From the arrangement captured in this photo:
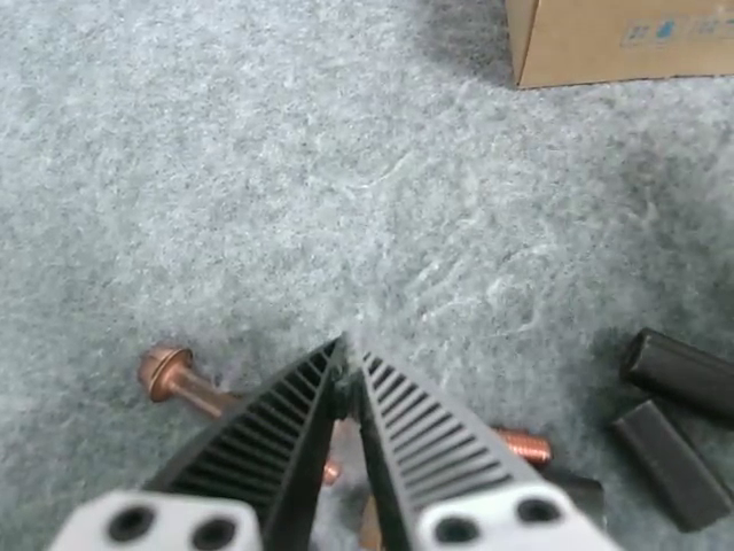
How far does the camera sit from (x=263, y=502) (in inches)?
3.18

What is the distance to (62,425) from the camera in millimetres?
181

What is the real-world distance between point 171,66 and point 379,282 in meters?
0.14

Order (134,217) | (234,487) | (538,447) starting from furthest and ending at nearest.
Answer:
(134,217) → (538,447) → (234,487)

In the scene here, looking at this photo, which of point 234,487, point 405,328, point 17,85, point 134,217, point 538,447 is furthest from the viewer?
point 17,85

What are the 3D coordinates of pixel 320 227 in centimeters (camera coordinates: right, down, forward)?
(-1.7, -1.8, 19.5)

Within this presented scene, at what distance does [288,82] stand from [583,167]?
12.5 centimetres

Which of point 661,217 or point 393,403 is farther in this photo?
point 661,217

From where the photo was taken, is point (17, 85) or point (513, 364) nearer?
point (513, 364)

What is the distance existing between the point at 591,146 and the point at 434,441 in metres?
0.15

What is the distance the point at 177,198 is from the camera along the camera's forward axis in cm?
20.7

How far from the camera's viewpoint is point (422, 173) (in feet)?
0.65

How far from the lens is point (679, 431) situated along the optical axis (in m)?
0.14

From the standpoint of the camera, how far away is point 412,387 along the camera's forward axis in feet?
0.35

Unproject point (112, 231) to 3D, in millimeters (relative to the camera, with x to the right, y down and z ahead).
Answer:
(-100, -18, 206)

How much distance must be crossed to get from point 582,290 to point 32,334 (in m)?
0.20

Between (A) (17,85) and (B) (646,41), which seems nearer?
(B) (646,41)

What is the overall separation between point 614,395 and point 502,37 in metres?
0.15

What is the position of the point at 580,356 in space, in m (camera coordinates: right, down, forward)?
(0.069, 0.026, 0.166)

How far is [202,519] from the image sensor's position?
70 mm

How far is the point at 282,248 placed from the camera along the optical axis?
0.635 ft

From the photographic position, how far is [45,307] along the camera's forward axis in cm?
19.9

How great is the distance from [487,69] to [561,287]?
0.10 metres
